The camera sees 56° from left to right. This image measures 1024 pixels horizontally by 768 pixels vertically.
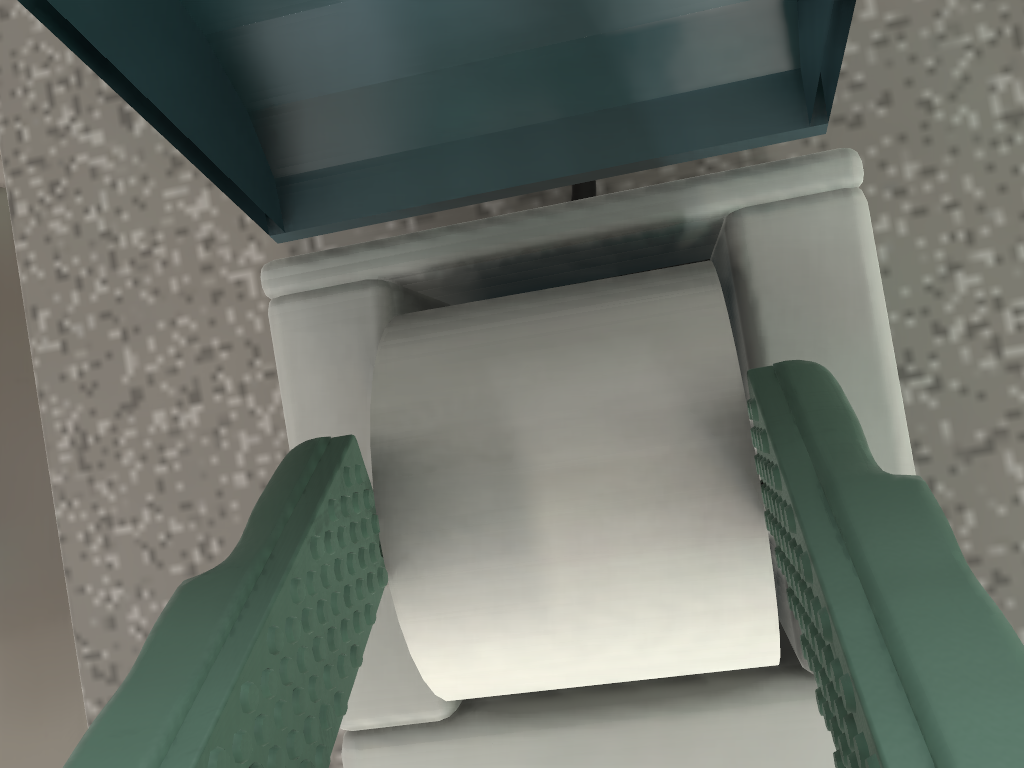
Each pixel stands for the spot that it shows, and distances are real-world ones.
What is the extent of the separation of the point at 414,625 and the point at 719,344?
0.197 ft

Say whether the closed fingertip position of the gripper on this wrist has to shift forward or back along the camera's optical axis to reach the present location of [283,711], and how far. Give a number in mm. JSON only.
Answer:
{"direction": "back", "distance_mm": 46}

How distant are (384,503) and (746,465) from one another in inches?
2.02

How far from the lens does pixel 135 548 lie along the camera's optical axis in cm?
27.1

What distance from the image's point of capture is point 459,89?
0.543 ft

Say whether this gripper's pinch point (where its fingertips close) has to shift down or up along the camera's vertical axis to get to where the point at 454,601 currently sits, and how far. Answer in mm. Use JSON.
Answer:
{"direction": "down", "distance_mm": 23}

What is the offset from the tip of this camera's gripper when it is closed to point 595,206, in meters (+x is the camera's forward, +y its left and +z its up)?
(0.027, -0.008, 0.040)

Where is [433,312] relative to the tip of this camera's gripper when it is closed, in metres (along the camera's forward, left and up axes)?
(0.017, 0.021, 0.020)

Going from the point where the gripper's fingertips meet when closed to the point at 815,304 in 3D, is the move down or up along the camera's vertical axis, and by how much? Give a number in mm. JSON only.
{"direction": "up", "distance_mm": 22}

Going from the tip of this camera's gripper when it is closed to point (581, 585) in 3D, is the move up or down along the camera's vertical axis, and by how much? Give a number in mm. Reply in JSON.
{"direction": "down", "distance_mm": 20}

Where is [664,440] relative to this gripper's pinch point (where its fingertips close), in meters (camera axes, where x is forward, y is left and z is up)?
(-0.012, -0.014, 0.000)

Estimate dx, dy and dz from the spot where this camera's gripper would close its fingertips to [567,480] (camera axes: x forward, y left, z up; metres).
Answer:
(-0.011, 0.000, -0.005)

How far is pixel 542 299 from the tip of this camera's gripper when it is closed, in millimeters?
24

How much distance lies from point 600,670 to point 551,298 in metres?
0.058

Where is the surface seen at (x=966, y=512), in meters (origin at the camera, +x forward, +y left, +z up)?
(0.237, -0.111, -0.031)

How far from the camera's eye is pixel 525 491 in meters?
0.136

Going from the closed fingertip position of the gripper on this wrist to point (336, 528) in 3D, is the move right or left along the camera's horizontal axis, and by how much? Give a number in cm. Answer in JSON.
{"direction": "left", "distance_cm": 3.0}

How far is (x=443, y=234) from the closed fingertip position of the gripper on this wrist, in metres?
0.052

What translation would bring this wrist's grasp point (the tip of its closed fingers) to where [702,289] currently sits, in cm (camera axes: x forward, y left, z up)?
(0.0, -2.1, 2.3)

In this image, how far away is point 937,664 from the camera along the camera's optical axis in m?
0.073
